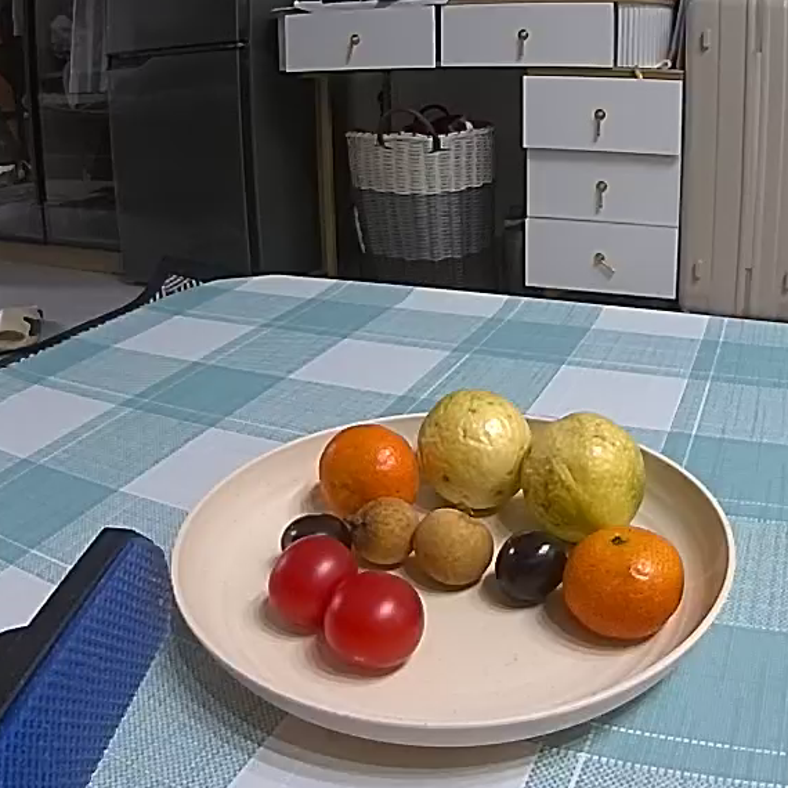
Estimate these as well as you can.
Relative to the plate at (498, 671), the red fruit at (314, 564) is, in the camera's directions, 6.1 cm left, 3.0 cm up and 1.4 cm forward.
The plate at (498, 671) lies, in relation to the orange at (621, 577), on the left side of it in the image.
